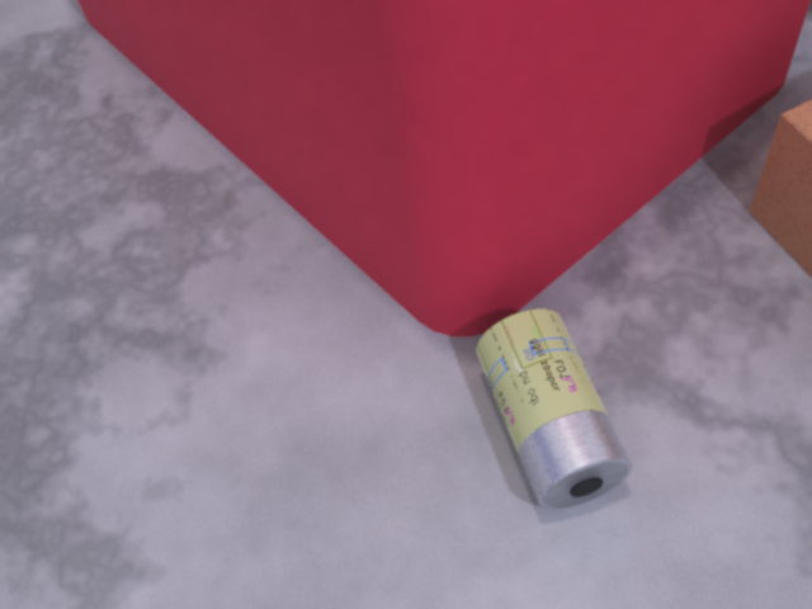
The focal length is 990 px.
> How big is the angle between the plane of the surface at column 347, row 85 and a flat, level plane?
90°.
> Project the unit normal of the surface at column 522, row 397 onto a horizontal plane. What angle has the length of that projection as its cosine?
50°.
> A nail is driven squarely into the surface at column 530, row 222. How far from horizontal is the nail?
0°.
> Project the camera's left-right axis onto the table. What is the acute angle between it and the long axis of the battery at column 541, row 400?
73°.
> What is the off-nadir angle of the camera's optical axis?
33°.
